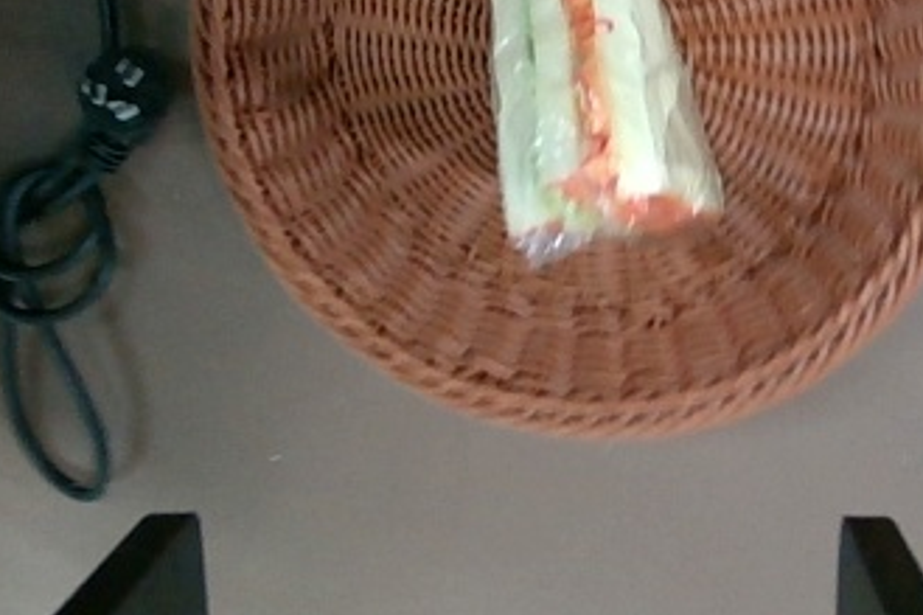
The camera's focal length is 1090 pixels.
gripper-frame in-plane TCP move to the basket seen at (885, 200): right 4.5 inches, up 0.3 inches
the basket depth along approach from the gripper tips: 9.4 inches
